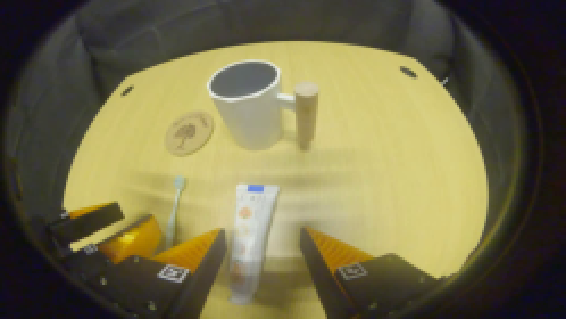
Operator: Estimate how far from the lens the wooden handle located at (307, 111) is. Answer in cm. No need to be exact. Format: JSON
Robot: {"answer_cm": 16}
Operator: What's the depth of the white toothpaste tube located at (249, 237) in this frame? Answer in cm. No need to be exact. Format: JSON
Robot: {"answer_cm": 17}
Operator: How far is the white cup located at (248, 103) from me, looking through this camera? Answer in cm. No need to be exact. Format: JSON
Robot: {"answer_cm": 15}
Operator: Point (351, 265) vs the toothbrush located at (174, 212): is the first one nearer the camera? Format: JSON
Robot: {"answer": true}
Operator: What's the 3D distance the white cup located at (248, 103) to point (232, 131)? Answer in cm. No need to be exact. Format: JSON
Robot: {"answer_cm": 6}
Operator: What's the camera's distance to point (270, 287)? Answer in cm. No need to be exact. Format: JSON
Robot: {"answer_cm": 15}
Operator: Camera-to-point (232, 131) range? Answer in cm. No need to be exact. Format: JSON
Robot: {"answer_cm": 21}
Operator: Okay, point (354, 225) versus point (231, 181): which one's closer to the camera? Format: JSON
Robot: {"answer": "point (354, 225)"}
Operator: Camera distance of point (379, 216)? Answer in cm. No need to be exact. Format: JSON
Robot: {"answer_cm": 19}
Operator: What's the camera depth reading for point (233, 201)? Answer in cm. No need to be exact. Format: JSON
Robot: {"answer_cm": 20}
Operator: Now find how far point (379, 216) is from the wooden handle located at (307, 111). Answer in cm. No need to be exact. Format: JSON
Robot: {"answer_cm": 17}
